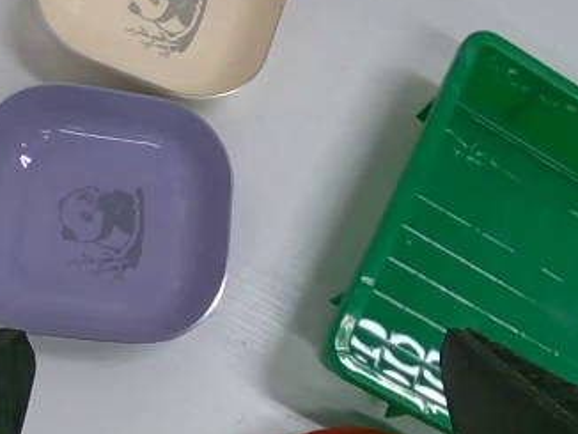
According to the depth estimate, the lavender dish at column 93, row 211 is forty centimetres from the camera.
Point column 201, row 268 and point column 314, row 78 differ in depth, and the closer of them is point column 201, row 268.
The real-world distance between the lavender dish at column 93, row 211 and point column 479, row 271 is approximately twenty-five centimetres.
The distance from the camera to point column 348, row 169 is forty-six centimetres.
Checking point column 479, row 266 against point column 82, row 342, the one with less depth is point column 82, row 342.
